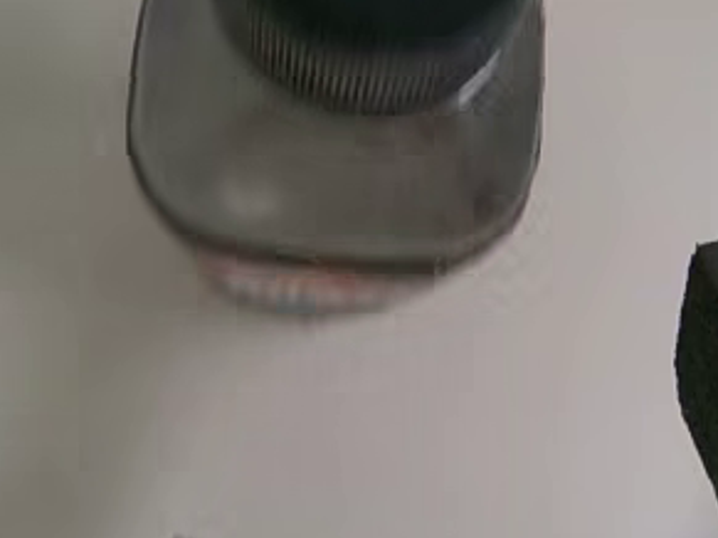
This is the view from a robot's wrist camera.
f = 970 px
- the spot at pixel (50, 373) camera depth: 25.1 centimeters
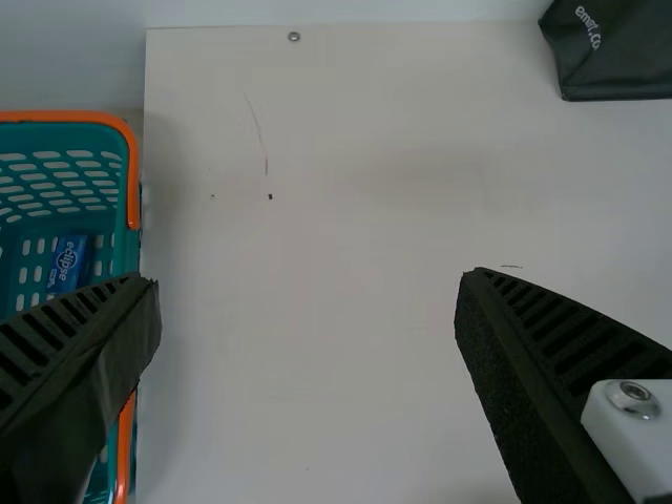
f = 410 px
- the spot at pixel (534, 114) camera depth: 48.0 centimeters
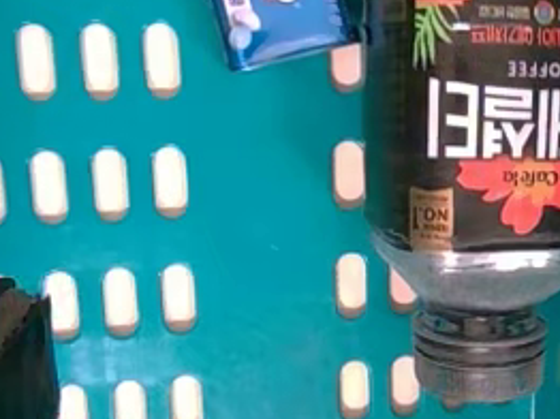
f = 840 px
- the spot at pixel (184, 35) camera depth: 25.7 centimeters
